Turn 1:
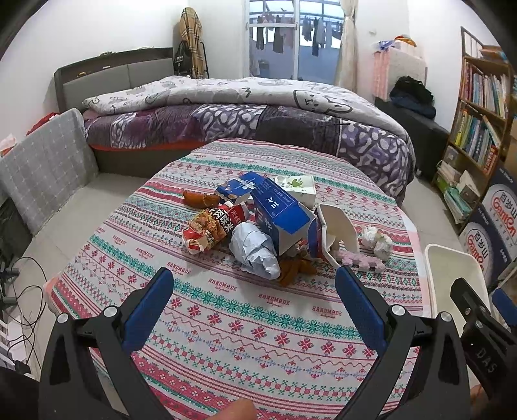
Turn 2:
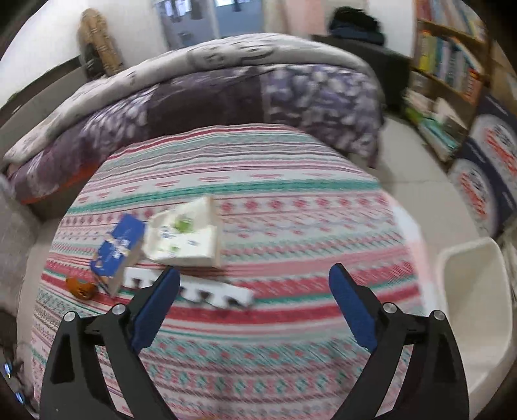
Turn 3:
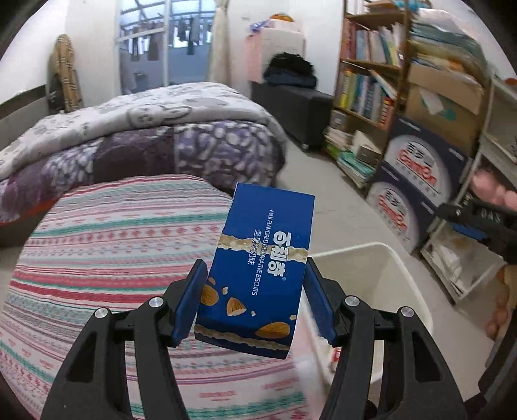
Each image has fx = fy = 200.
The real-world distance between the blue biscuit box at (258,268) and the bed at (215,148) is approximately 45 centimeters.
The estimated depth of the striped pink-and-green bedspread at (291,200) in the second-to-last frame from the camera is 23 centimeters.
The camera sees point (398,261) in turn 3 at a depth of 30 centimeters.
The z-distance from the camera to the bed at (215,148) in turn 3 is 49 centimeters.
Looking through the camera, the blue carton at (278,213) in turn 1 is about 24 centimeters away.
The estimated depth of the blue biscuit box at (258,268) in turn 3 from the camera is 11 centimeters.
